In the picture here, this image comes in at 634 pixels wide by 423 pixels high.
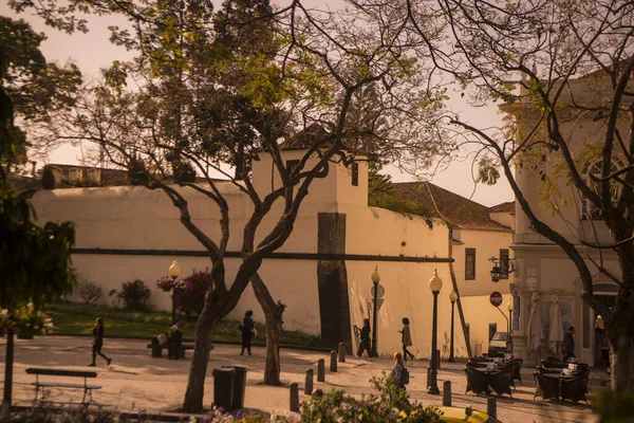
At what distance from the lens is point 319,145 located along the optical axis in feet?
54.8

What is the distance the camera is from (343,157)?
56.3 feet

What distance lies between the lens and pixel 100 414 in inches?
325

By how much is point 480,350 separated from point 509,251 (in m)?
9.15

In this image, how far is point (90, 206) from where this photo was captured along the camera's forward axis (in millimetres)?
36375

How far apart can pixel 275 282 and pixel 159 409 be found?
17000 millimetres

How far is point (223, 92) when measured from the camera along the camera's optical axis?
58.0 ft

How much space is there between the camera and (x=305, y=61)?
1332 centimetres

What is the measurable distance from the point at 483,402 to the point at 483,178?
611cm

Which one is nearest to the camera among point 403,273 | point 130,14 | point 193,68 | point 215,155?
point 130,14

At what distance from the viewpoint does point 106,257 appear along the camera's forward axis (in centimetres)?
3525

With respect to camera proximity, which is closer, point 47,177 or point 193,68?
point 193,68

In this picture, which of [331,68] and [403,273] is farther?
[403,273]

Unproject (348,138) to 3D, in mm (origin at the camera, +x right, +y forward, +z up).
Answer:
(717, 17922, 1689)

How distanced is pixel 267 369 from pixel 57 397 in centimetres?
510

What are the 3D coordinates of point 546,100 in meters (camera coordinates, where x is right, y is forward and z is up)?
(3.57, 12.09, 1.71)

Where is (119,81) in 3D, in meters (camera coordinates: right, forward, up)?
(-4.55, 18.00, 2.99)

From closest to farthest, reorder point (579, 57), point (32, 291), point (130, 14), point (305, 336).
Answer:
point (32, 291), point (130, 14), point (579, 57), point (305, 336)

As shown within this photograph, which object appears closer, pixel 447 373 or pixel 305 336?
pixel 447 373

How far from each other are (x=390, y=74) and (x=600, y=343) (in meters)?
15.3

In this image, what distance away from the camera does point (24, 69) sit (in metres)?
18.9

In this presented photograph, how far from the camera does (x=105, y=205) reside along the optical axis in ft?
118

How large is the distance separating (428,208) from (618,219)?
2758 cm
